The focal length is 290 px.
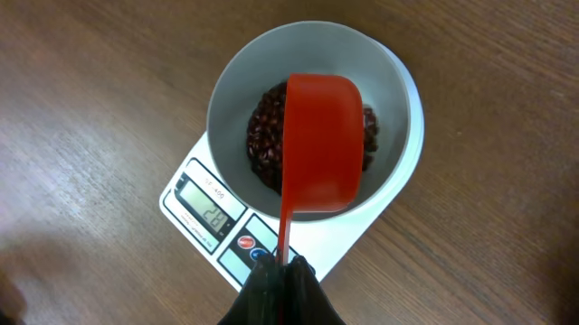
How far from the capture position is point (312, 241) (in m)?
0.225

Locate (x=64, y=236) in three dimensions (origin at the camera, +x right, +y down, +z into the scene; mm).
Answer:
(-236, 78, 308)

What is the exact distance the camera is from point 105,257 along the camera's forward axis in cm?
29.4

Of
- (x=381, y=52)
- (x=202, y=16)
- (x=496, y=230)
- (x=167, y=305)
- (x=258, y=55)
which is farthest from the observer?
(x=202, y=16)

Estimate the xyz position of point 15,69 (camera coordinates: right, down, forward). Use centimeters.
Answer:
(-32.5, -11.1, 34.9)

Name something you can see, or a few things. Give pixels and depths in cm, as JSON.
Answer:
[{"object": "red scoop", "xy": [322, 148], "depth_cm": 9.5}, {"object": "scale", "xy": [204, 212], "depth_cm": 25.4}]

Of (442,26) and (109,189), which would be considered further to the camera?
(109,189)

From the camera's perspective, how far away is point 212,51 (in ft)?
0.946

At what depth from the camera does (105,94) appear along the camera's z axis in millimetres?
314

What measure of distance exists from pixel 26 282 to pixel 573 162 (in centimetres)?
51.5

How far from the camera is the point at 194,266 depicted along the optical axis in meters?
0.270

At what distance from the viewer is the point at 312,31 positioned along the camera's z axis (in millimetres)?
180

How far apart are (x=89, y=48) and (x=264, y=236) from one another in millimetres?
291

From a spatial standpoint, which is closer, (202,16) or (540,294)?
(540,294)

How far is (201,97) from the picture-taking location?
0.285 metres

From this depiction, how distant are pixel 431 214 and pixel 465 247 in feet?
0.110

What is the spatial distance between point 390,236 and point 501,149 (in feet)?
0.350

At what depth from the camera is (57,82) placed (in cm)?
33.1
